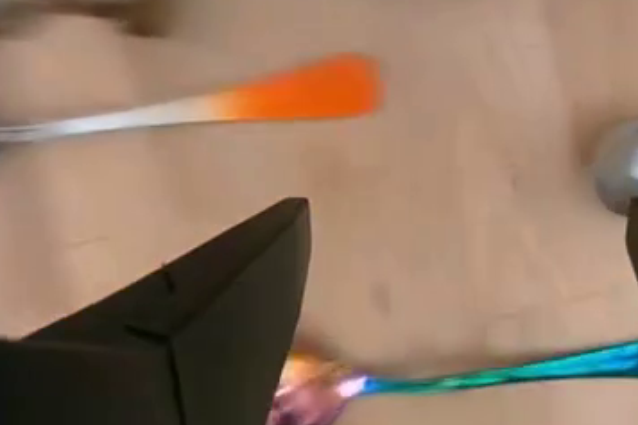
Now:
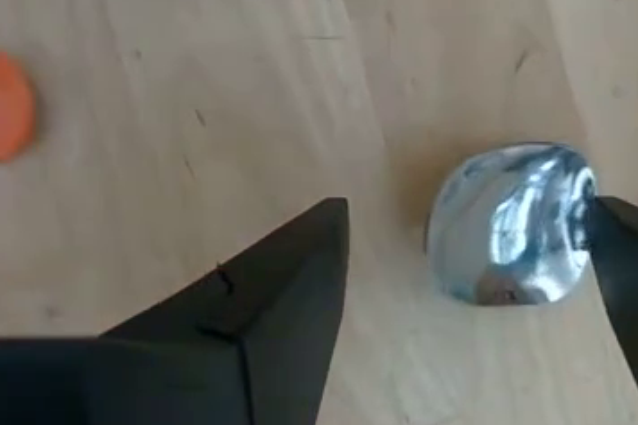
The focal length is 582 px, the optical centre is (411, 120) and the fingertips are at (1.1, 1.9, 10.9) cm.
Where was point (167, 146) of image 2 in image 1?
[441, 111]
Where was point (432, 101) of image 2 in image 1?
[599, 86]
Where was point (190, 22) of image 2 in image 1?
[454, 39]
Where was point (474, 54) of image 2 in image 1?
[628, 57]
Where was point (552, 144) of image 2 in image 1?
out of view
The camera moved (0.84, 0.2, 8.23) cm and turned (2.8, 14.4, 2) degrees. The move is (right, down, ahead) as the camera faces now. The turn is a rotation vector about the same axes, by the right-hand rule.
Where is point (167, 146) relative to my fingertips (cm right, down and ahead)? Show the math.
Same point in image 1: (441, 111)
Lens distortion: small
Without the rotation = (441, 111) rotated by (-2.8, -14.4, -2) degrees = (293, 141)
Parallax in x = 293 - 167 = 126 px
Pixels from centre = 293 - 411 = -118 px
Depth = (focal length * move right - pixels from centre * move ahead) / parallax = (582 * 0.84 - (-118) * 8.23) / 126 = (488.88 - (-971.14)) / 126 = 1460.02 / 126 = 11.6 cm
Right of the camera = (x - centre x) * depth / focal length = (167 - 411) * 11.6 / 582 = -4.9 cm
Down from the camera = (y - centre y) * depth / focal length = (146 - 120) * 11.6 / 582 = 0.5 cm
Offset = (right, down, depth) - fingertips = (-4.9, 0.5, 11.6) - (1.1, 1.9, 10.9) = (-6.0, -1.4, 0.7) cm
If I closed now, would that point be between the fingertips? no
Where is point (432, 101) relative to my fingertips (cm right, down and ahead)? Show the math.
Same point in image 1: (599, 86)
Lens distortion: small, but there's too little parallax to triangulate reliably
Depth ≈ 13.0 cm
Right of the camera = (x - centre x) * depth / focal length = (432 - 411) * 13.0 / 582 = 0.5 cm
Down from the camera = (y - centre y) * depth / focal length = (101 - 120) * 13.0 / 582 = -0.4 cm
Offset = (right, down, depth) - fingertips = (0.5, -0.4, 13.0) - (1.1, 1.9, 10.9) = (-0.6, -2.3, 2.1) cm
If I closed now, would that point be between the fingertips? no
